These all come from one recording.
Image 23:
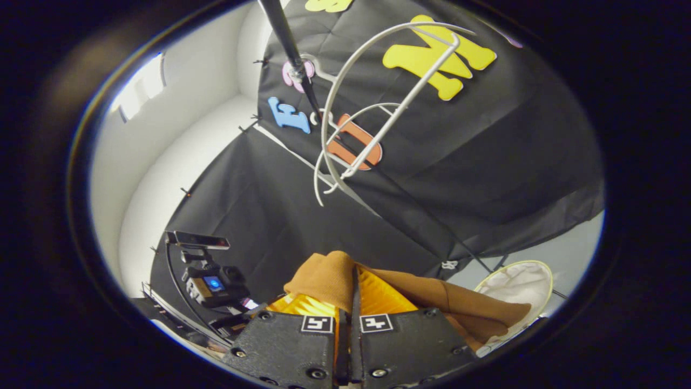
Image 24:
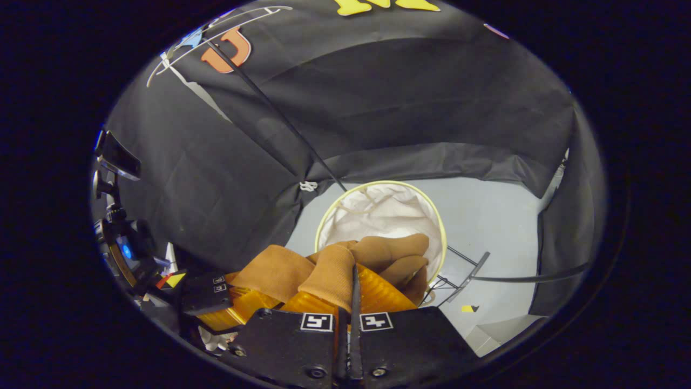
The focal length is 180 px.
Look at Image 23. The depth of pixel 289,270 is 44.5 inches.
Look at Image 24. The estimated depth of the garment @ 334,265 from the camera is 5.0 inches.
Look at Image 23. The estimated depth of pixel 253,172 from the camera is 42.0 inches.
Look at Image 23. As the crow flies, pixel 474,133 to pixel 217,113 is 102.2 inches.
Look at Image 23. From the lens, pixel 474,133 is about 17.5 inches away.
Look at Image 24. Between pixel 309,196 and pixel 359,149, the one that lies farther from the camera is pixel 309,196.
